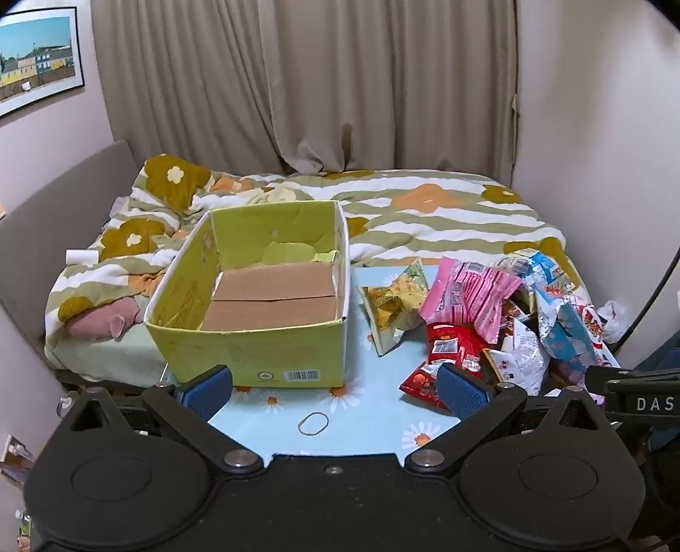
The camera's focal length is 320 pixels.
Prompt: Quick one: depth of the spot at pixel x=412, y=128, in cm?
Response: 140.8 centimetres

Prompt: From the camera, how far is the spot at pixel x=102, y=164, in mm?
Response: 1135 millimetres

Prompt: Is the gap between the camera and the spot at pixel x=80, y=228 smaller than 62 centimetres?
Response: no

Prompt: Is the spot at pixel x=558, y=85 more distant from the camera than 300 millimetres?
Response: yes

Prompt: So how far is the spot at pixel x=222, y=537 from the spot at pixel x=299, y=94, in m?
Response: 1.554 metres

